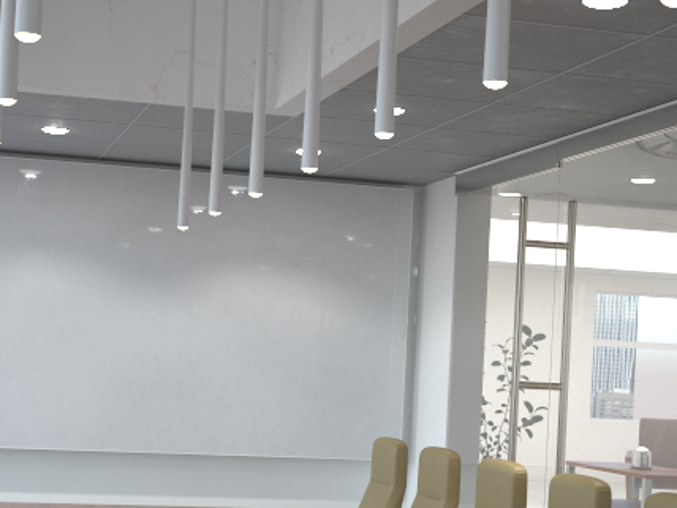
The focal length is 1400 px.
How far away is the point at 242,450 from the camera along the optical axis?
12248 millimetres

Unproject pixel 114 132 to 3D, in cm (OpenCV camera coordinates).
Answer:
(-171, -92, 1070)

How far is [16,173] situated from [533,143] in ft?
14.4

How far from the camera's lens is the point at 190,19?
8987 millimetres

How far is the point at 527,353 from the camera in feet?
34.4

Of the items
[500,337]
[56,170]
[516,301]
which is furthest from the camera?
[56,170]

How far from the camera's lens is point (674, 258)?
8.59 m

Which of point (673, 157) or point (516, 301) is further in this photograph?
point (516, 301)

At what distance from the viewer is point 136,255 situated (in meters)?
12.1

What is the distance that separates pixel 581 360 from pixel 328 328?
338cm

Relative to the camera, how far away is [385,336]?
41.7ft

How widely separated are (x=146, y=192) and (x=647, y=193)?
15.8 feet

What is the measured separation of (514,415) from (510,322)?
3.02 feet

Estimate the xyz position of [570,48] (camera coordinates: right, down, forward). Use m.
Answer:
(1.19, -1.06, 7.43)

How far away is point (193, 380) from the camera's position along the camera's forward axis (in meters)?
12.2

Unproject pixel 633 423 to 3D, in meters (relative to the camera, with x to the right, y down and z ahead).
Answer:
(1.86, 1.07, 8.89)

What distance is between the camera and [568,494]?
18.8 ft

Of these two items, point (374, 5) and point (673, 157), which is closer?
point (374, 5)

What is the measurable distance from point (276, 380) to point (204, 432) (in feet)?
2.58

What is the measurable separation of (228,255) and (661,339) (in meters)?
4.74

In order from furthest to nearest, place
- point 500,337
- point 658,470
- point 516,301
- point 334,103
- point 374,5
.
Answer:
point 500,337
point 516,301
point 334,103
point 658,470
point 374,5

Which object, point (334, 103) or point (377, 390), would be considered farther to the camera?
point (377, 390)

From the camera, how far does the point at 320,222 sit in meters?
12.6
